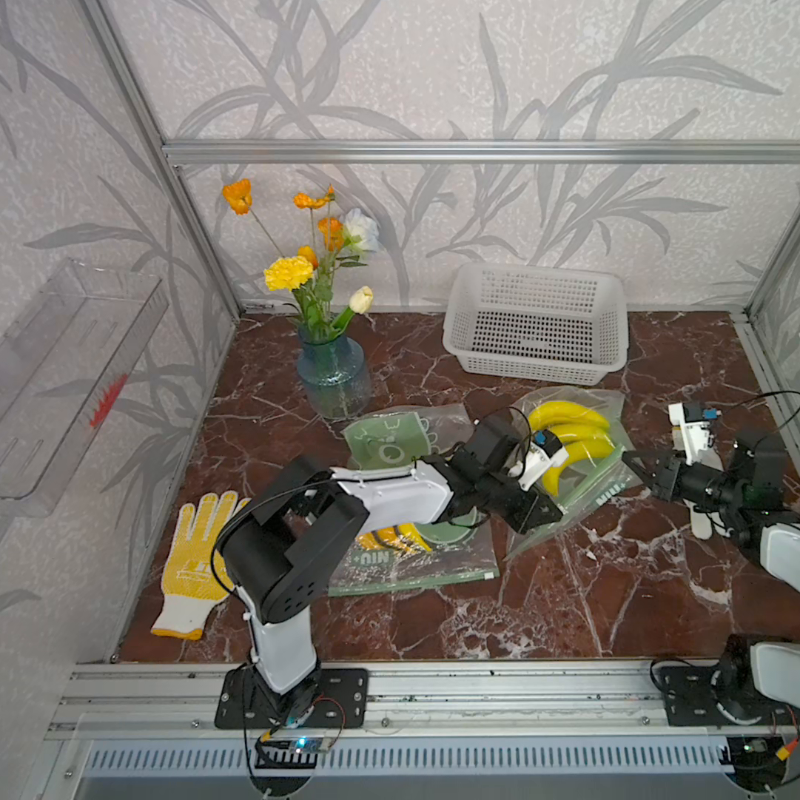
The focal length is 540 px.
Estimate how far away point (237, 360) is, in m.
1.147
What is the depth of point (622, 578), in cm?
86.0
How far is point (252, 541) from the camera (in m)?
0.495
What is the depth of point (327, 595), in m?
0.844
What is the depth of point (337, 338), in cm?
92.9
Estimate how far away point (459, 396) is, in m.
1.085
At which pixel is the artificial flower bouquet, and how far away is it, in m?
(317, 320), 0.948 m
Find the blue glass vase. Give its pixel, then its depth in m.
(333, 374), 0.966 m
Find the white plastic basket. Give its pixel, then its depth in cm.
(539, 329), 119.2 cm
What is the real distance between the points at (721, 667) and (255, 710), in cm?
61.8
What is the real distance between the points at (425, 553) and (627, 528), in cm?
34.0
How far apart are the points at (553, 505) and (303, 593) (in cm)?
45.4
